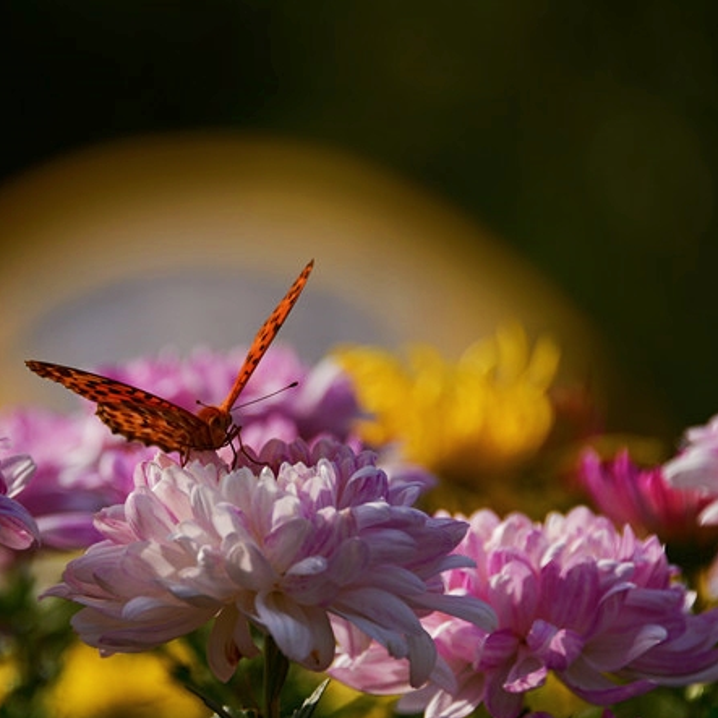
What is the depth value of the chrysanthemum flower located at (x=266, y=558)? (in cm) 41.7
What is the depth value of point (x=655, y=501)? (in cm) 55.5
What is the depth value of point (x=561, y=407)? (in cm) 69.8
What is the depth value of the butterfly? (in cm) 49.6
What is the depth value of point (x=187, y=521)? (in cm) 42.5
